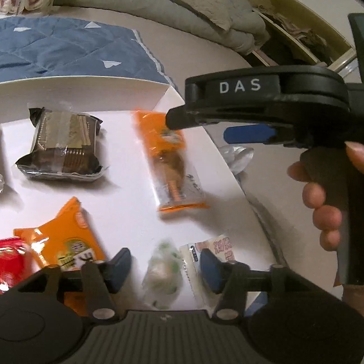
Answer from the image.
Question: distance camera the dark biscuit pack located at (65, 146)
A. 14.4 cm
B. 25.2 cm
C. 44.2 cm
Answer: A

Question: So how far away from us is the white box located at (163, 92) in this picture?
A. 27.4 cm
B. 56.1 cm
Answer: A

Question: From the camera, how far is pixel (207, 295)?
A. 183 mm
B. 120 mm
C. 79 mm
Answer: A

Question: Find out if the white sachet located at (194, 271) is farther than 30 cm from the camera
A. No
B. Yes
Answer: A

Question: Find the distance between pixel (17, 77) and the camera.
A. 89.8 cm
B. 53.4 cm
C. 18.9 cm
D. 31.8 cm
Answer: C

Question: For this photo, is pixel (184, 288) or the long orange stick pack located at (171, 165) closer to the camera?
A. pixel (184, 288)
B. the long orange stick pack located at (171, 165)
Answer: A

